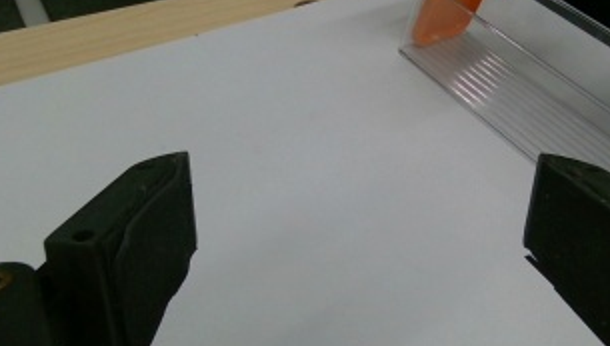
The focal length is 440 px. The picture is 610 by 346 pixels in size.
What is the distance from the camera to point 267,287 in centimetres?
25.1

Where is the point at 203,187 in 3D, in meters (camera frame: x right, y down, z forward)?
(-0.066, 0.009, 0.291)

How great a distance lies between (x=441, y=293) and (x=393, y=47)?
0.824 feet

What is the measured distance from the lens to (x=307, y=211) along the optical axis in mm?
287

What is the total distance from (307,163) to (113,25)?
0.250 metres

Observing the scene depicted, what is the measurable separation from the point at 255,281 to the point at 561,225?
0.193m

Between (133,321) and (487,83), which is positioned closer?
(133,321)

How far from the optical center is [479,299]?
25.8 cm

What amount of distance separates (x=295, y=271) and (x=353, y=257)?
3.7 centimetres

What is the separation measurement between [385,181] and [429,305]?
9.4cm

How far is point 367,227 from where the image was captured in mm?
284

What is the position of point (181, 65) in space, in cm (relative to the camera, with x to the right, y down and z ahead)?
(-10.1, -8.9, 36.6)

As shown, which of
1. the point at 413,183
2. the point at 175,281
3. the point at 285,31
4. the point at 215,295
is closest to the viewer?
the point at 175,281

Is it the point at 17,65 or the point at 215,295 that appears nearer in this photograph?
the point at 215,295

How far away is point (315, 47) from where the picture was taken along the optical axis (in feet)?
1.321

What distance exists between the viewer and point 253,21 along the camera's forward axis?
1.369 ft

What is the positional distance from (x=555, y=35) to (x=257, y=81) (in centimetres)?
26.8

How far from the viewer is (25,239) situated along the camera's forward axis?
0.255 metres

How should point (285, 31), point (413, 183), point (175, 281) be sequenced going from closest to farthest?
point (175, 281) < point (413, 183) < point (285, 31)

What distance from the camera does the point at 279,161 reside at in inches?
12.27

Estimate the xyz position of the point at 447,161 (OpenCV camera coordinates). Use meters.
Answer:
(0.110, -0.009, 0.329)

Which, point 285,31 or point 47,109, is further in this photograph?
point 285,31

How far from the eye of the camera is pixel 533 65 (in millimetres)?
306
